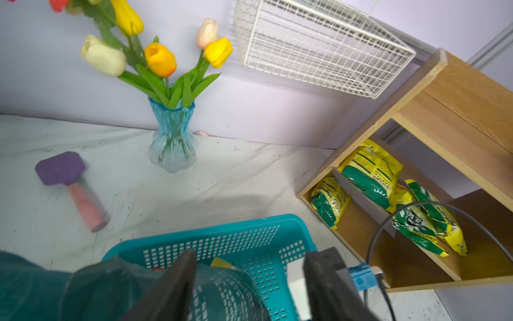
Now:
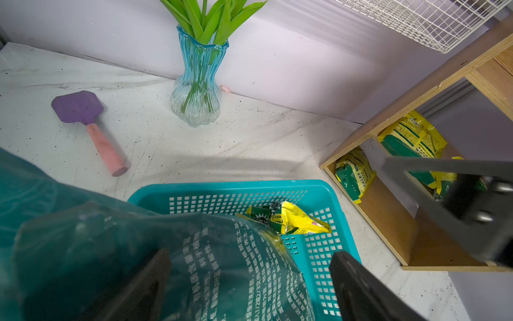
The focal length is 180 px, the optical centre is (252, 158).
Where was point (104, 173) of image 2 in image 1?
[83, 230]
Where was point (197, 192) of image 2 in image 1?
[170, 242]
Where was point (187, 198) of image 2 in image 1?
[161, 248]
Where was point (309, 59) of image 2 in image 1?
[274, 103]
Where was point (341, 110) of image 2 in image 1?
[313, 140]
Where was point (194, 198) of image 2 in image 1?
[168, 248]
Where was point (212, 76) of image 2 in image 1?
[185, 129]
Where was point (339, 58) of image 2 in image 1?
[300, 99]
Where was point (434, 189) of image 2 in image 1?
[391, 213]
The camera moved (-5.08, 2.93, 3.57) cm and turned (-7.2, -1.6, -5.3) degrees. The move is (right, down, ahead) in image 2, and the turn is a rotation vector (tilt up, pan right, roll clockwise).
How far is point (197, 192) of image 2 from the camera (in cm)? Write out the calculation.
Match in image 1: (170, 242)
Lens distortion: small, but non-square pixels can throw off triangulation
Depth ≈ 27.0 cm
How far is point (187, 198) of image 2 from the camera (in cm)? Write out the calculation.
Match in image 1: (161, 248)
Lens distortion: small
With the camera's turn undone = (161, 248) rotated by (7.2, 1.6, 5.3) degrees = (165, 212)
Shift in x = 165 - 187 = -22 px
Pixels from centre = 165 - 252 = -87 px
Depth = (focal length × move right - pixels from centre × move ahead) / shift = (180 × (-5.08) - (-87) × 3.57) / (-22) = (-914.4 - (-310.59)) / (-22) = -603.81 / (-22) = 27.4 cm
